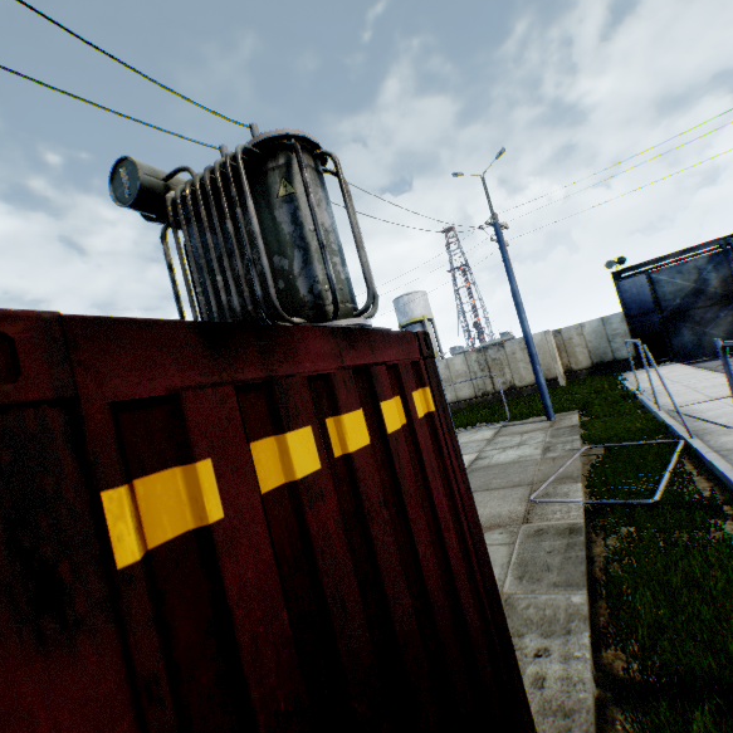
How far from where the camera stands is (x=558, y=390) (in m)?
20.4

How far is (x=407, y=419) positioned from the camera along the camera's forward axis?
2.30 m

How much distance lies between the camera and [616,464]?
27.8 ft

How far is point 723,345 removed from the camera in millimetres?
4950

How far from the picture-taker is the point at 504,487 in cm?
856

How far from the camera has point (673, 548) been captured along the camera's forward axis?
15.6 ft

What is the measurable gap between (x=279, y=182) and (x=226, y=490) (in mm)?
5502

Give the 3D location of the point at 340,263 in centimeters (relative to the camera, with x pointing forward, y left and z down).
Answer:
(589, 39, -151)

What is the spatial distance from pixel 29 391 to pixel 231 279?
16.3 ft

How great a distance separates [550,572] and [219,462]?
16.8 ft

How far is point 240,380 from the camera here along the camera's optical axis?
1253 mm

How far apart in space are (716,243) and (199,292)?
27910mm

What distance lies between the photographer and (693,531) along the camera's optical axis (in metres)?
5.24

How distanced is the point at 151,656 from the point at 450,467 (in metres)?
2.07

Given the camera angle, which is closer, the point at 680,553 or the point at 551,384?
the point at 680,553

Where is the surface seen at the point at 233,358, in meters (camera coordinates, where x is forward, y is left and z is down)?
(1.25, 0.41, -0.02)

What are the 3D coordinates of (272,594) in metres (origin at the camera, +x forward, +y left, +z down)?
(1.15, 0.27, 0.65)

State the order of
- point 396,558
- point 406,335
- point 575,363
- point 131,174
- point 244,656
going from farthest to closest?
1. point 575,363
2. point 131,174
3. point 406,335
4. point 396,558
5. point 244,656

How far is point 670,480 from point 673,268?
21.9 m

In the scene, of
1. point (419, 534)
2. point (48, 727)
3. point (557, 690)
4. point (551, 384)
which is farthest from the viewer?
point (551, 384)

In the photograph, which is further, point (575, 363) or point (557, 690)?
point (575, 363)

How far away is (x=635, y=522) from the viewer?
226 inches

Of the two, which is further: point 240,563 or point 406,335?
point 406,335
